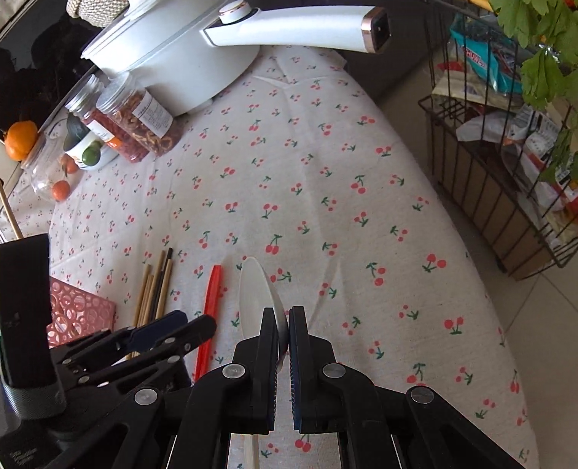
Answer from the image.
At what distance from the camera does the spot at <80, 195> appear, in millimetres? 412 mm
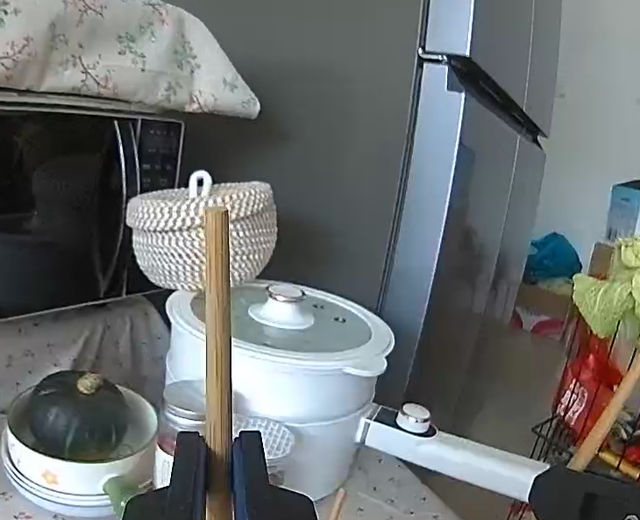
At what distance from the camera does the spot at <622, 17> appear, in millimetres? 2602 mm
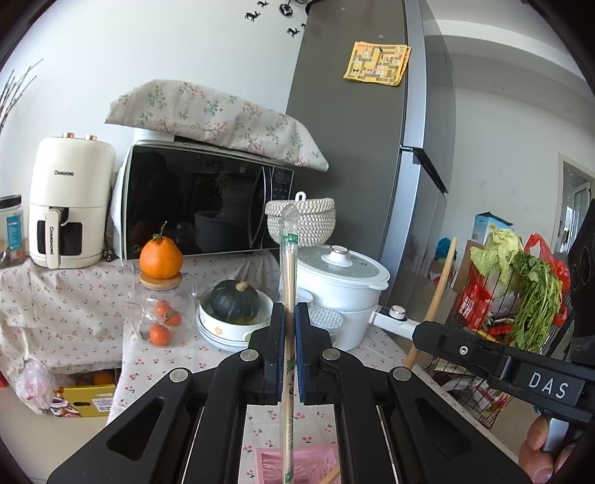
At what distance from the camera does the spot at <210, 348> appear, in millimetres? 390 mm
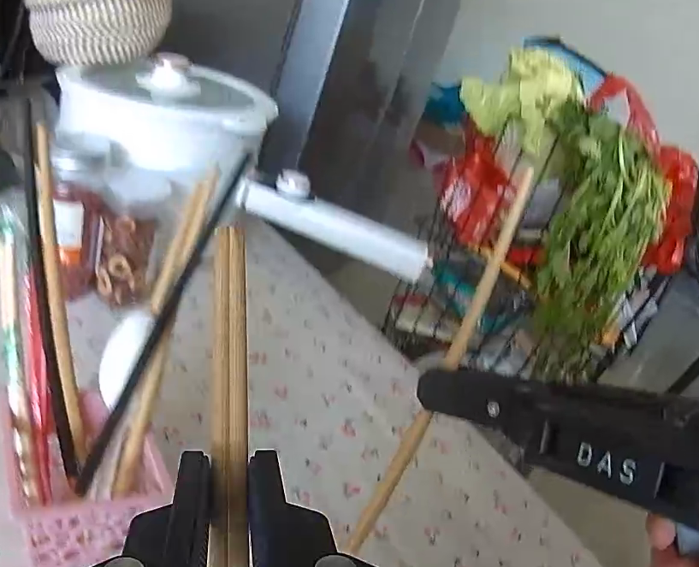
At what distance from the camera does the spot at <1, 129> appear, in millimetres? 606 mm
